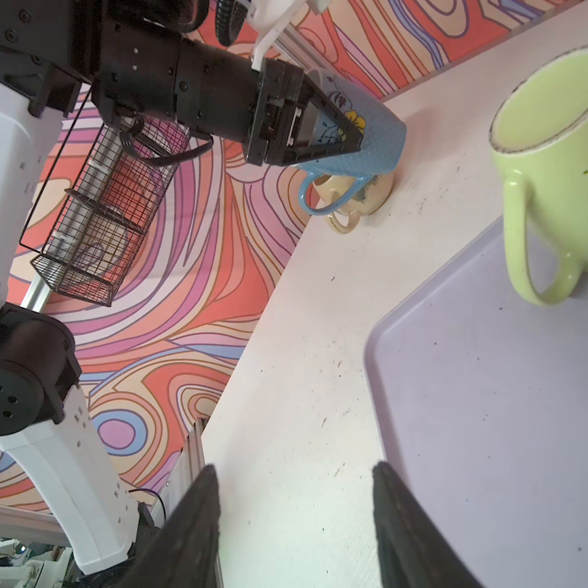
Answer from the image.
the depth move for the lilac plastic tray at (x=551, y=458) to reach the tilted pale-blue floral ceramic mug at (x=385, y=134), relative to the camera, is farther
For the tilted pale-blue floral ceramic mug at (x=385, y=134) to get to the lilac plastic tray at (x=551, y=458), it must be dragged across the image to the right.
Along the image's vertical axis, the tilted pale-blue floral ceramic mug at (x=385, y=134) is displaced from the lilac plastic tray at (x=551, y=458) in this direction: up.
